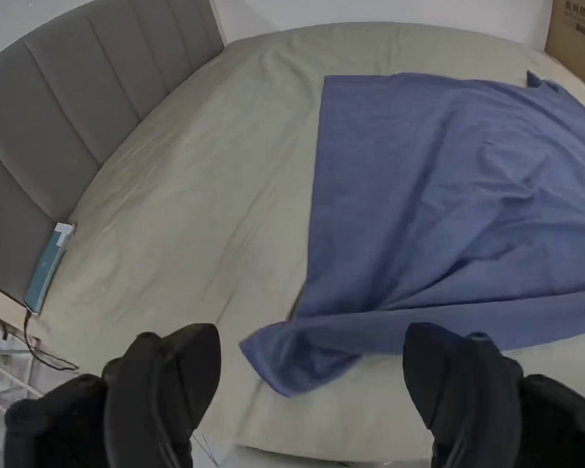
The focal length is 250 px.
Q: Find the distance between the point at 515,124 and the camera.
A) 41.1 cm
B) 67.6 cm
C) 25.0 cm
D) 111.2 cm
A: C) 25.0 cm
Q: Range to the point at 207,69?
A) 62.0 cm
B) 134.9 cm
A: A) 62.0 cm
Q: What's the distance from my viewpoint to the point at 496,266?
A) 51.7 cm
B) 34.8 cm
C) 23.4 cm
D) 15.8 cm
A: D) 15.8 cm
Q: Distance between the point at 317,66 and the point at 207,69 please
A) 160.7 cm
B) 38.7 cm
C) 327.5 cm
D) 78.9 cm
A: B) 38.7 cm
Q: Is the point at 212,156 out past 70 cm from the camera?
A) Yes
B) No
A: B) No
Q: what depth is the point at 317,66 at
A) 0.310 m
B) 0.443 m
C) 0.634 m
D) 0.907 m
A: B) 0.443 m
